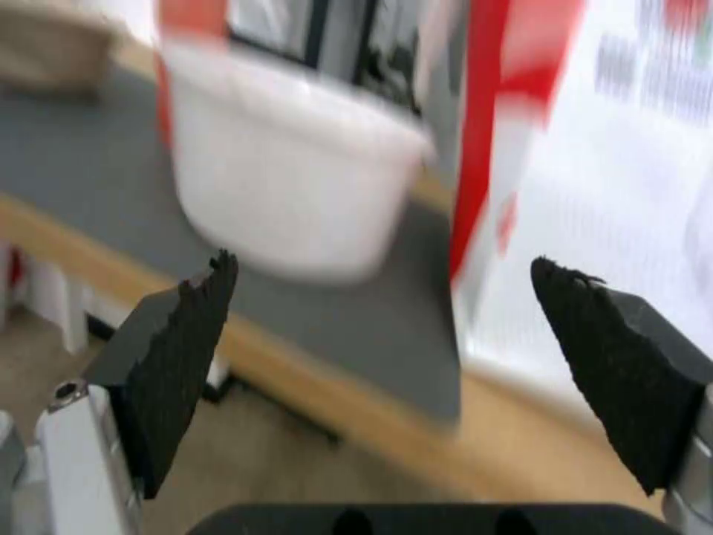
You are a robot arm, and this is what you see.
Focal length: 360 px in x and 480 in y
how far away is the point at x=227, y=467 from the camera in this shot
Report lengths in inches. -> Maybe 42.0 in.
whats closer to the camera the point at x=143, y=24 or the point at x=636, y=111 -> The point at x=636, y=111 is closest.
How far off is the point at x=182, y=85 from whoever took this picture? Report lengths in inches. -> I'd say 9.3 in.
